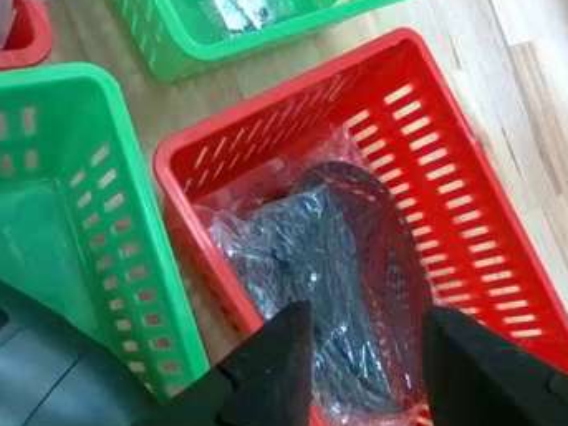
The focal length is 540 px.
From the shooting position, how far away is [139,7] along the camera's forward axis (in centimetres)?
17.3

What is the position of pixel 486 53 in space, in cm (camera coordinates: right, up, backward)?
(11.4, 8.9, -29.7)

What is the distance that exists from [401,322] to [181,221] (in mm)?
94

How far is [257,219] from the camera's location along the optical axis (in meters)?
0.166

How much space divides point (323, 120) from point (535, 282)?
0.352 feet

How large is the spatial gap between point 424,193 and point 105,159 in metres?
0.129

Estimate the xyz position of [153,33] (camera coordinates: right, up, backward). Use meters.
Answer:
(-0.041, 0.057, -0.175)

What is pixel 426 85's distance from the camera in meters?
0.200

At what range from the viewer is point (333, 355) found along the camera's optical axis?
0.176 metres

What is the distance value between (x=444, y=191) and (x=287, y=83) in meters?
0.086

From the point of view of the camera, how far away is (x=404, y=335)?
197 millimetres

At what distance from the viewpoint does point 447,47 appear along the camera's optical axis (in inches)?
11.19

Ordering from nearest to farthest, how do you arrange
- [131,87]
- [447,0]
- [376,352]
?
[376,352] → [131,87] → [447,0]

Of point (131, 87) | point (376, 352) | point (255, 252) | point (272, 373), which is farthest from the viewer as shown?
point (131, 87)

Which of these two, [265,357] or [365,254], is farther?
[365,254]

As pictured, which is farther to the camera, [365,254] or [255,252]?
[365,254]

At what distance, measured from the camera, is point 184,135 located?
0.490 ft

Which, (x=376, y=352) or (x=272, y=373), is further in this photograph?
(x=376, y=352)

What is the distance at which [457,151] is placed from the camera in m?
0.204

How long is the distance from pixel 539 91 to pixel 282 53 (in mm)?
170

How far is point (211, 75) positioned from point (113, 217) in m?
0.089

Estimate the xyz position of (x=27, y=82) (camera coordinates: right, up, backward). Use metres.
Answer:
(-0.062, 0.032, -0.134)

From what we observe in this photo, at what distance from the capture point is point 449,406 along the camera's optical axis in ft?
0.283
